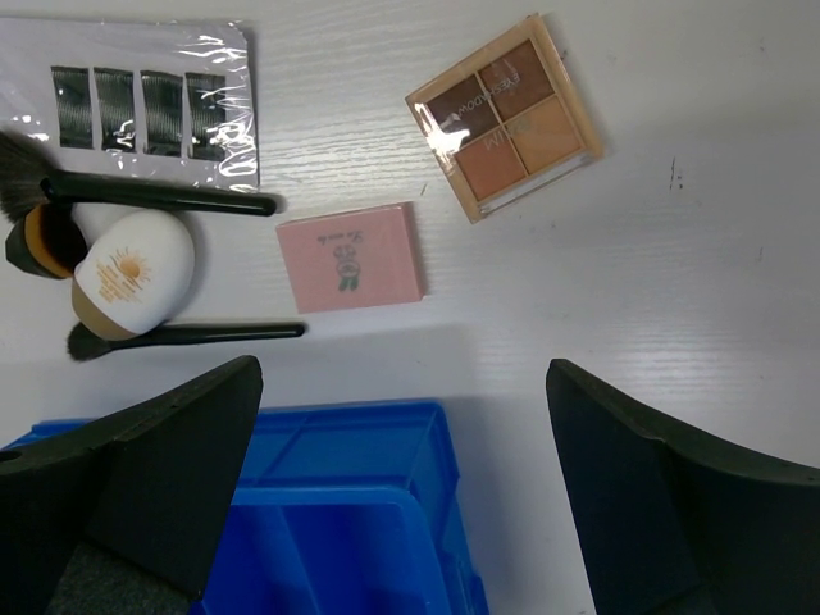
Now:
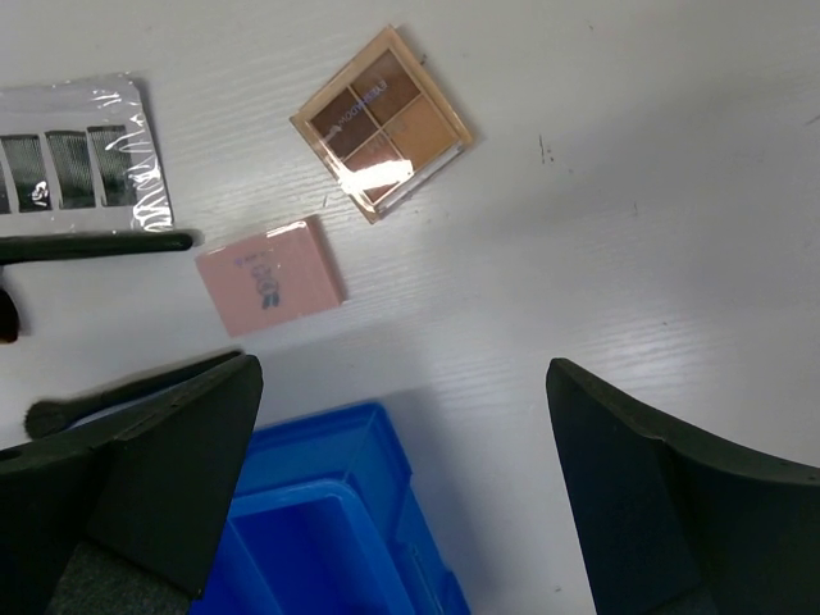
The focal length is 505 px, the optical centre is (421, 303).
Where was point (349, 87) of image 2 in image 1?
[476, 74]
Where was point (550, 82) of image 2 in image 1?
[699, 103]
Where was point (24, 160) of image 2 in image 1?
[114, 96]
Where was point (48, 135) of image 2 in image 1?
[143, 74]
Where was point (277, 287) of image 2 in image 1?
[358, 271]
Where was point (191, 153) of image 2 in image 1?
[290, 116]
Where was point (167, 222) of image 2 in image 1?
[252, 184]
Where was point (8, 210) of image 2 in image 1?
[90, 146]
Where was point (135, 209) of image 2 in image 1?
[221, 165]
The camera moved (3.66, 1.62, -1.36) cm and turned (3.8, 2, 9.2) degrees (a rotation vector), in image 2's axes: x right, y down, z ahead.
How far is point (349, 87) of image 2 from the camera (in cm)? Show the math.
In image 1: (476, 74)
Lens distortion: small
With the camera's turn undone = (476, 74) rotated by (-3.8, -2, -9.2) degrees = (423, 109)
Shift in x = 423 − 349 = 74 px
Pixels from centre = 423 − 421 = 2 px
Depth = (focal length × move right − pixels from centre × move ahead) ÷ shift = (505 × 3.66 − 2 × (-1.36)) ÷ 74 = (1848.3 − (-2.72)) ÷ 74 = 1851.02 ÷ 74 = 25.0 cm
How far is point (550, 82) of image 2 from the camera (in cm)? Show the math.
In image 1: (699, 103)
Lens distortion: small
With the camera's turn undone = (699, 103) rotated by (-3.8, -2, -9.2) degrees = (639, 105)
Shift in x = 639 − 550 = 89 px
Pixels from centre = 639 − 421 = 218 px
Depth = (focal length × move right − pixels from centre × move ahead) ÷ shift = (505 × 3.66 − 218 × (-1.36)) ÷ 89 = (1848.3 − (-296.48)) ÷ 89 = 2144.78 ÷ 89 = 24.1 cm
